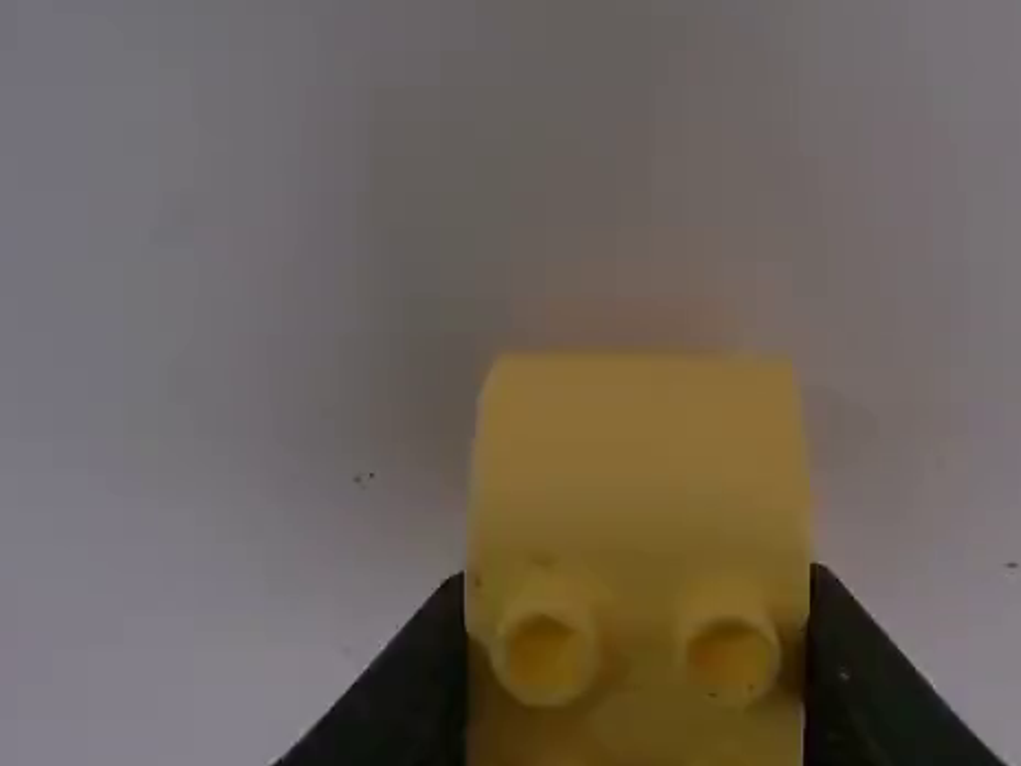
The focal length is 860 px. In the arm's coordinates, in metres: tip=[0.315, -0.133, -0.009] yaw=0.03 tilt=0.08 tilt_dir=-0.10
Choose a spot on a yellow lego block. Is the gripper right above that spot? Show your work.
Yellow lego block: pixel (639, 577)
Where the gripper would land: (639, 617)
Offset right in the image: about -0.001 m
Offset up in the image: about 0.016 m
Image right, in the arm's axes = (cos(yaw), sin(yaw)) = (cos(0.03), sin(0.03)) = (1.000, 0.030)
Image up, in the arm's axes = (-sin(yaw), cos(yaw)) = (-0.030, 1.000)
Move = offset right * image right + offset up * image up = -0.001 * (1.000, 0.030) + 0.016 * (-0.030, 1.000) = (-0.001, 0.016) m
Target = tip + move = (0.315, -0.133) + (-0.001, 0.016) = (0.314, -0.117) m
Length of the move = sqrt((-0.001)^2 + 0.016^2) = 0.016 m
Lined up (within 0.02 m)? 0.016 < 0.02, so yes
